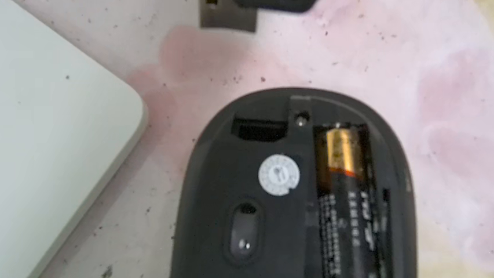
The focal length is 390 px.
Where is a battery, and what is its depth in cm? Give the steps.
Pixel: (349, 255)
Edges: (319, 210), (371, 206)
Span in pixels = √((371 − 319)² + (210 − 206)²) = 52 px
Real span ≈ 1.3 cm
Distance = focal length × real span / span in pixels = 390 × 1.3 / 52 = 9.8 cm
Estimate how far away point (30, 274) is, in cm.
12.2
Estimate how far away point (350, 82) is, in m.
0.14
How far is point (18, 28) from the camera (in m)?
0.14
